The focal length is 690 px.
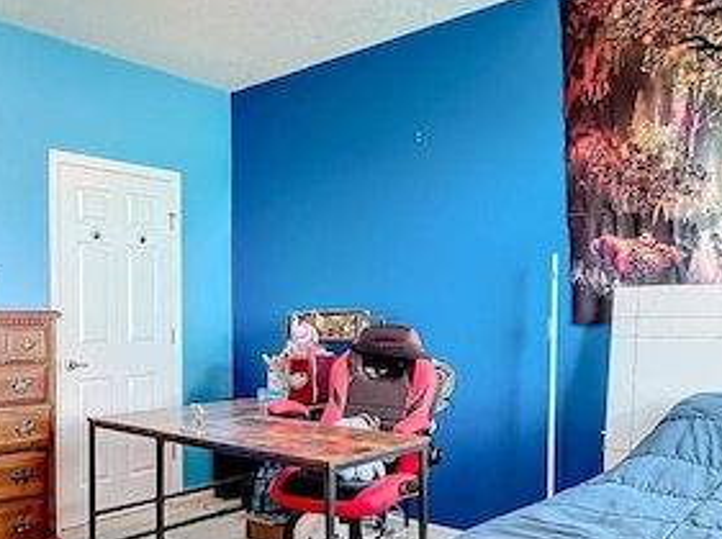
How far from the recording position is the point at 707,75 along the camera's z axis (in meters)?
3.04

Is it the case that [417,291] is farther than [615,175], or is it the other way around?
[417,291]

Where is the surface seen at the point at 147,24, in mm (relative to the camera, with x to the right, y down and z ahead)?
(-1142, -1279, 3672)

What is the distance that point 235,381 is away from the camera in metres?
4.75

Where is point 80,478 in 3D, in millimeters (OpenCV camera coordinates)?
(-1598, 1196, 3709)

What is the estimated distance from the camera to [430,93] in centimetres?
387

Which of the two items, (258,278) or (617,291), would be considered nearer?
(617,291)

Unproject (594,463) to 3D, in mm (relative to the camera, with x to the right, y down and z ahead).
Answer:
(1051, 897, 3160)

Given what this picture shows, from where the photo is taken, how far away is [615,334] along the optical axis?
3.07 m

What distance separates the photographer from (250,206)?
4692 mm

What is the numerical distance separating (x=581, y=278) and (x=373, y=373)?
1058mm

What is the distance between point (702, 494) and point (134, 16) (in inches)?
130

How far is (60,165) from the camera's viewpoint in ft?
12.4

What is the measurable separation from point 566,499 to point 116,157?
10.9 feet

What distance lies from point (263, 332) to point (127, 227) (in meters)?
1.12

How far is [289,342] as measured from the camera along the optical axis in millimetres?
4021

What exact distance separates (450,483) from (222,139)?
108 inches

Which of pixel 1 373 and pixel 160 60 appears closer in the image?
pixel 1 373

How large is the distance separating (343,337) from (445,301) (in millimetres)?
695

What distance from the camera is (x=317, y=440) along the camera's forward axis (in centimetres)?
235

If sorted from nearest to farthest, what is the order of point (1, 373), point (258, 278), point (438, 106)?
1. point (1, 373)
2. point (438, 106)
3. point (258, 278)

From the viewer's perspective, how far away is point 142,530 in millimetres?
3562

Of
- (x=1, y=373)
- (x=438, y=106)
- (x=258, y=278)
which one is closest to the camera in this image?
(x=1, y=373)
